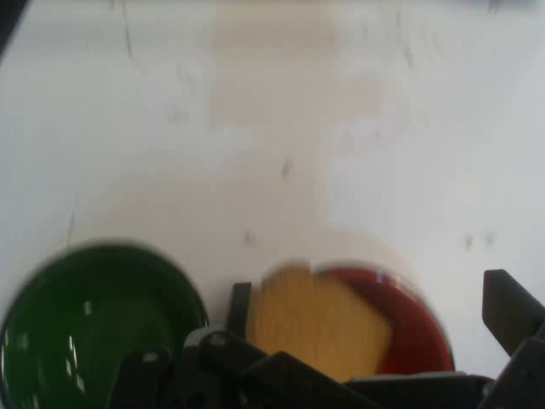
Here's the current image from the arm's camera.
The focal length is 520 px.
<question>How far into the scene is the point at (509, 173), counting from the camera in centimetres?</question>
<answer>47.2</answer>
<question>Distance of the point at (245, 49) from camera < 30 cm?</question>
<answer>No.</answer>
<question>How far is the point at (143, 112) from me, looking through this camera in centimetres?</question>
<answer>47.2</answer>
